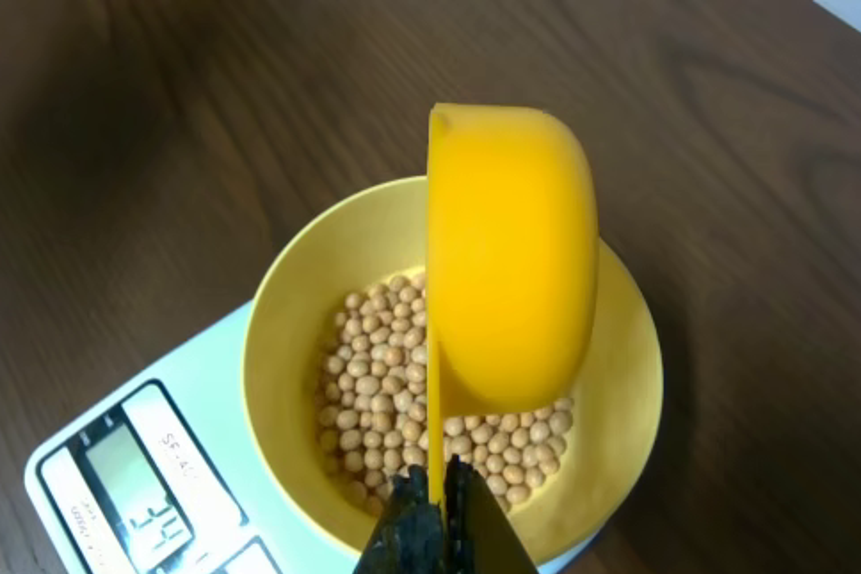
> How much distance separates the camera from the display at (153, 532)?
20.3 centimeters.
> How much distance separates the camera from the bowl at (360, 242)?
19.3 centimeters.
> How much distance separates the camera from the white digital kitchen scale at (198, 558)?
19.9 centimeters.
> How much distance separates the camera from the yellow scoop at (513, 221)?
9.7 centimeters.
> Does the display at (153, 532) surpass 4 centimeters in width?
Nope.
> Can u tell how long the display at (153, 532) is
5.1 centimeters.
